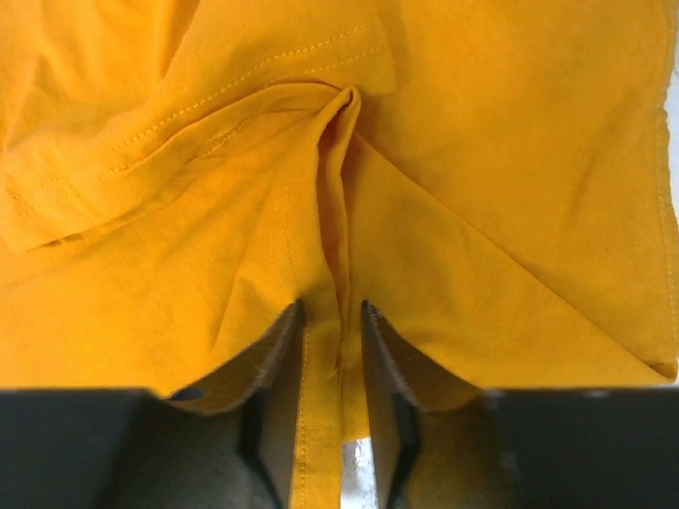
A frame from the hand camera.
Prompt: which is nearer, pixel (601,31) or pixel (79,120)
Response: Pixel (601,31)

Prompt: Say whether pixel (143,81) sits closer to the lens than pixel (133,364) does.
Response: Yep

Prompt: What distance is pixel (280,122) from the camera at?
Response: ~0.138 m

